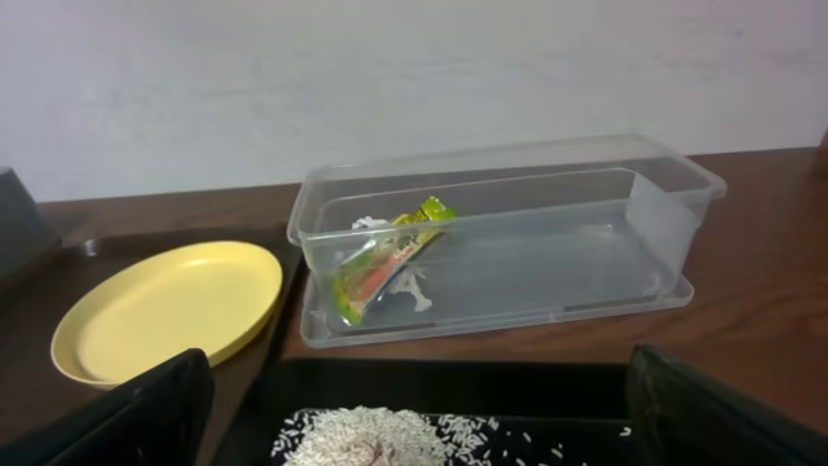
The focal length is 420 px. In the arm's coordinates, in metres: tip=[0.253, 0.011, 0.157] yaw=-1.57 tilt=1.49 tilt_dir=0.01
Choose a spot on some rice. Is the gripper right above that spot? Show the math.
Rice: at (362, 434)
Spot straight below the gripper: below the image
Error right in the image ≈ -0.047 m
Error up in the image ≈ 0.100 m
Image right, in the arm's axes = (cos(yaw), sin(yaw)) = (cos(-1.57), sin(-1.57)) = (0.001, -1.000)
Image up, in the arm's axes = (-sin(yaw), cos(yaw)) = (1.000, 0.001)
Move = error right · image right + error up · image up = -0.047 · (0.001, -1.000) + 0.100 · (1.000, 0.001) = (0.100, 0.047) m
New position = tip + move = (0.253, 0.011) + (0.100, 0.047) = (0.353, 0.058) m
Distance to move = √(0.100² + 0.047²) = 0.110 m
Lined up (within 0.02 m)? 0.110 ≥ 0.02, so no
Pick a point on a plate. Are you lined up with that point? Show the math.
Plate: at (170, 304)
Spot straight below the gripper: below the image
Error right in the image ≈ -0.244 m
Error up in the image ≈ 0.241 m
Image right, in the arm's axes = (cos(yaw), sin(yaw)) = (cos(-1.57), sin(-1.57)) = (0.001, -1.000)
Image up, in the arm's axes = (-sin(yaw), cos(yaw)) = (1.000, 0.001)
Move = error right · image right + error up · image up = -0.244 · (0.001, -1.000) + 0.241 · (1.000, 0.001) = (0.241, 0.244) m
New position = tip + move = (0.253, 0.011) + (0.241, 0.244) = (0.494, 0.255) m
Distance to move = √(0.241² + 0.244²) = 0.343 m
Lined up (within 0.02 m)? 0.343 ≥ 0.02, so no
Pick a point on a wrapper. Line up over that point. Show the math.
Wrapper: at (387, 264)
Spot straight below the gripper: below the image
Error right in the image ≈ -0.031 m
Error up in the image ≈ 0.214 m
Image right, in the arm's axes = (cos(yaw), sin(yaw)) = (cos(-1.57), sin(-1.57)) = (0.001, -1.000)
Image up, in the arm's axes = (-sin(yaw), cos(yaw)) = (1.000, 0.001)
Move = error right · image right + error up · image up = -0.031 · (0.001, -1.000) + 0.214 · (1.000, 0.001) = (0.214, 0.031) m
New position = tip + move = (0.253, 0.011) + (0.214, 0.031) = (0.467, 0.042) m
Distance to move = √(0.214² + 0.031²) = 0.216 m
Lined up already (within 0.02 m)? 0.216 ≥ 0.02, so no
